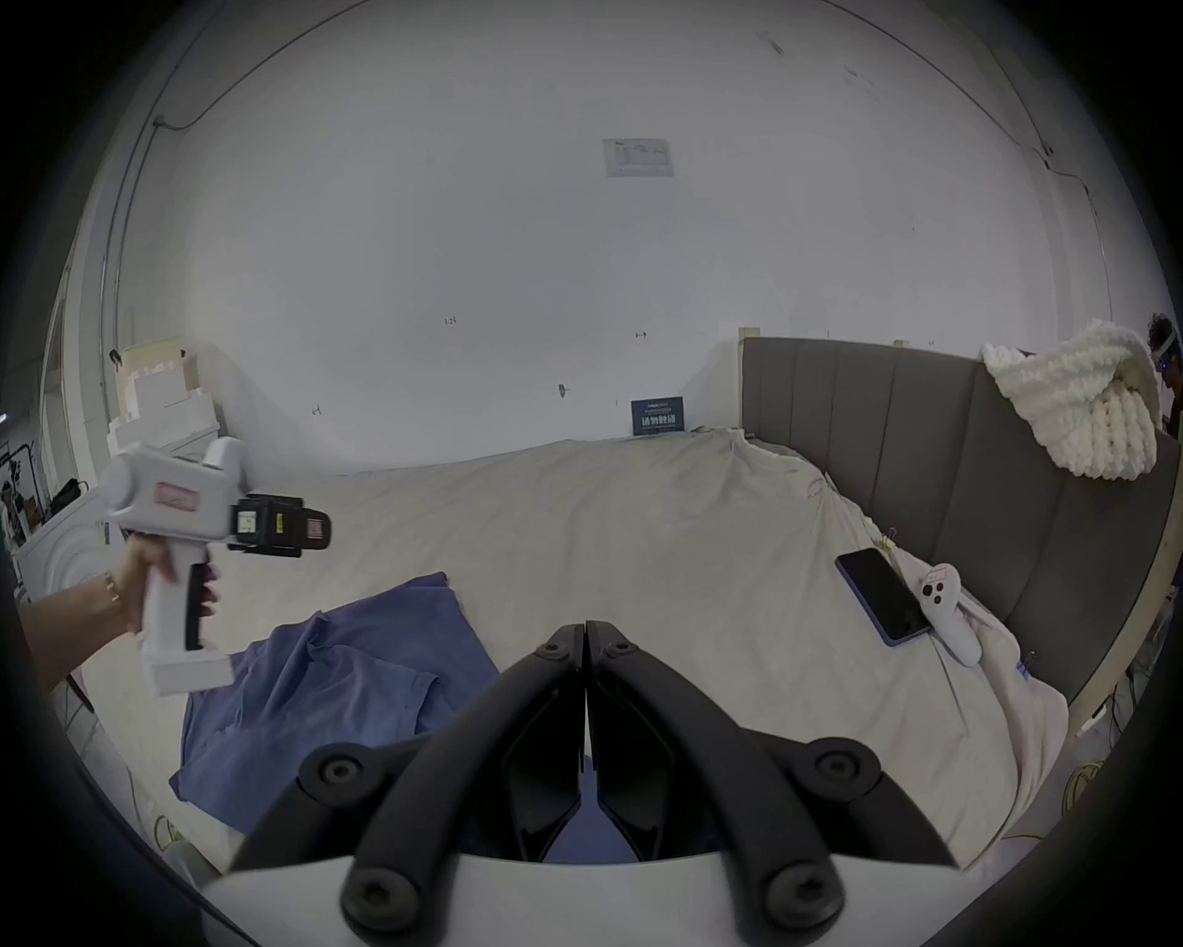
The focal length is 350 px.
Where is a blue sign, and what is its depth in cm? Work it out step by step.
Position in the image: (659, 415)
Endpoints: (633, 418), (683, 414)
Size in pixels = √((683 - 633)² + (418 - 414)²) = 50 px
Physical size ≈ 17.4 cm
Depth = focal length · physical size / size in pixels = 350 · 17.4 / 50 = 121.8 cm
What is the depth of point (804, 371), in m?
0.659
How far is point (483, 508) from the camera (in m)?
0.722
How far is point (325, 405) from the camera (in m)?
1.078
